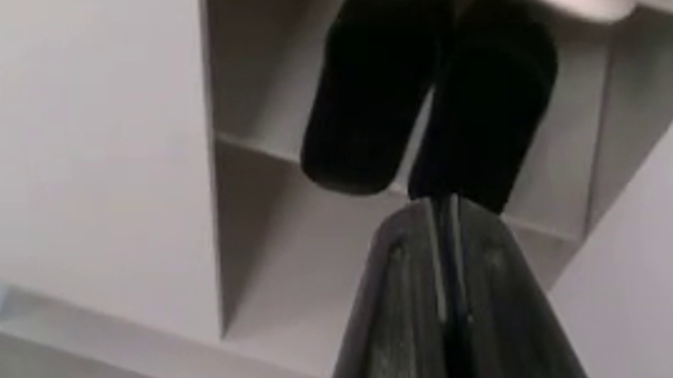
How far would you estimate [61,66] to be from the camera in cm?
55.6

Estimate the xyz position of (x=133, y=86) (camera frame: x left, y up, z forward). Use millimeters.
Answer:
(133, 66, 558)

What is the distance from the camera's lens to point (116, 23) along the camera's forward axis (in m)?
0.508

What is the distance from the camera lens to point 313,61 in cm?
73.9

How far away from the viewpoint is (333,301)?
0.918 metres

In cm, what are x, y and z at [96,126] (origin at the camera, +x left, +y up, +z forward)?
(17.2, 4.4, 60.8)

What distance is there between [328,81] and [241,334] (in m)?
0.340

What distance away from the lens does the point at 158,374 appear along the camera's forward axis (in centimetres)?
98.9

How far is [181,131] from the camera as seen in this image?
591 millimetres

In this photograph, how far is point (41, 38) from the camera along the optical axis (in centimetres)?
53.8

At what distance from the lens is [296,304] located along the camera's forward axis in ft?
3.031

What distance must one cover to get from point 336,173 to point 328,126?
0.041 metres

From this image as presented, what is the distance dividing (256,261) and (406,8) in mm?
363

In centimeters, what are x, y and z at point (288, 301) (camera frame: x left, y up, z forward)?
(5.4, -12.8, 92.6)

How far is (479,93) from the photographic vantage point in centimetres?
68.2

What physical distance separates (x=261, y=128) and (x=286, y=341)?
0.295m
